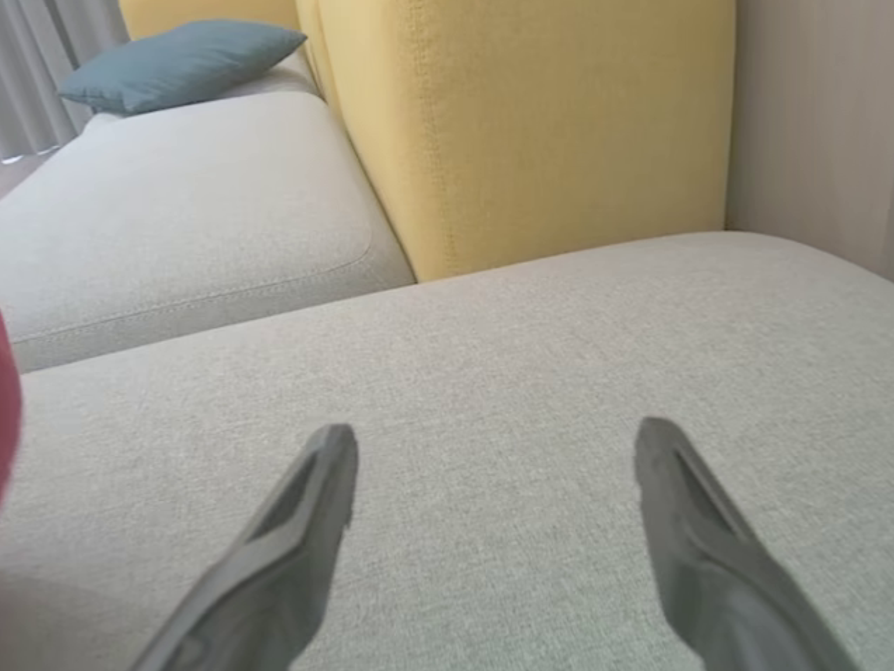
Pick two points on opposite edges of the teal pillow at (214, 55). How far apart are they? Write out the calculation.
Real size ~ 54.6 cm
Opposite edges: (76, 101), (291, 30)
Size in the image = sqrt((291 - 76)**2 + (101 - 30)**2) = 226 px
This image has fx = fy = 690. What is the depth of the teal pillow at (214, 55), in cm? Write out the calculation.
Depth = focal length * real size / size in the image = 690 * 54.6 / 226 = 166.7 cm
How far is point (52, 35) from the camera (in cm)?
314.6
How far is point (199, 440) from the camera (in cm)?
35.2
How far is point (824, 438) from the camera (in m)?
0.309
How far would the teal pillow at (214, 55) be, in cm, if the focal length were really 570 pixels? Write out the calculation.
Depth = focal length * real size / size in the image = 570 * 54.6 / 226 = 137.7 cm
